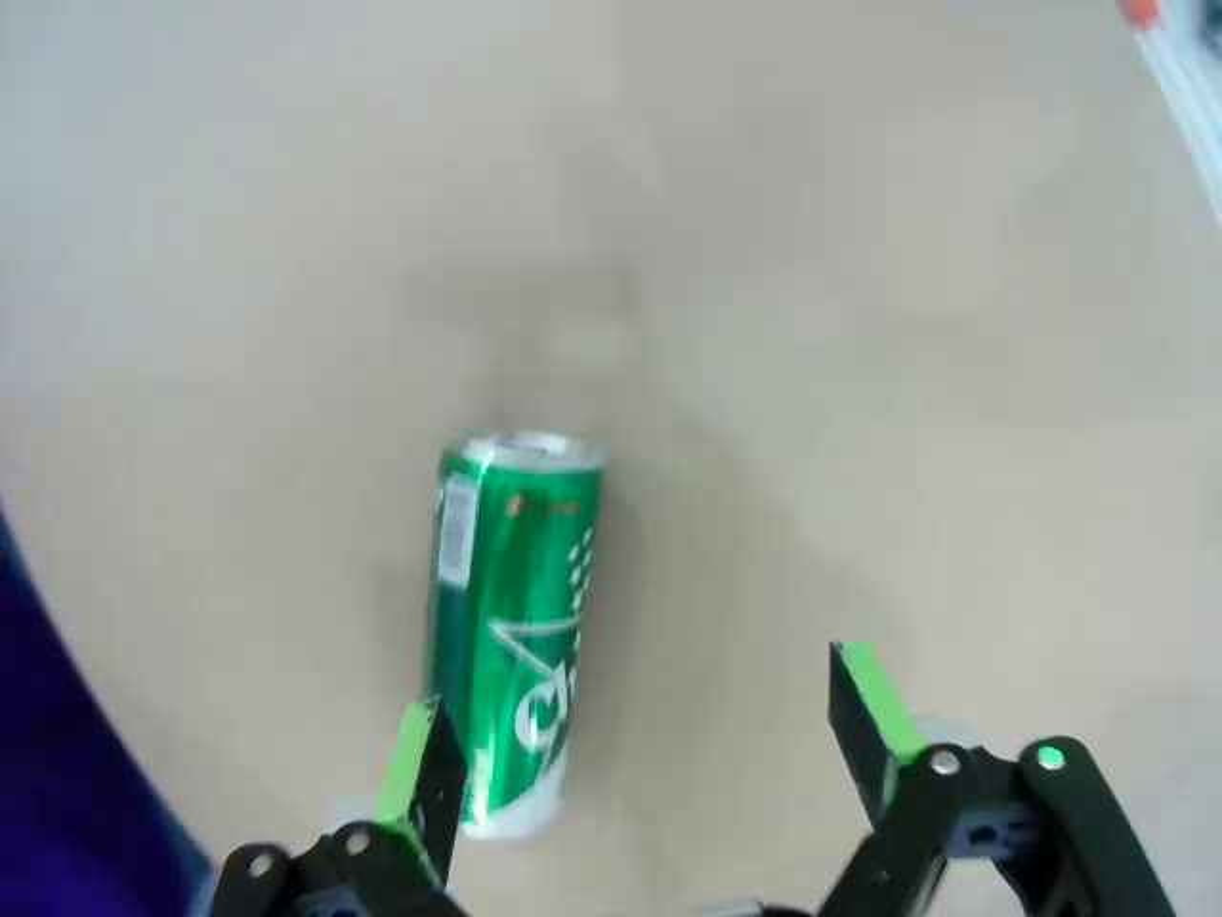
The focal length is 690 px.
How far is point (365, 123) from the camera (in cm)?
22.1
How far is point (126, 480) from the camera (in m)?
0.239
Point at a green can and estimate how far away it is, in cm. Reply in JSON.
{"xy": [516, 491], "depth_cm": 19.0}
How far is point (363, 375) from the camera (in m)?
0.235
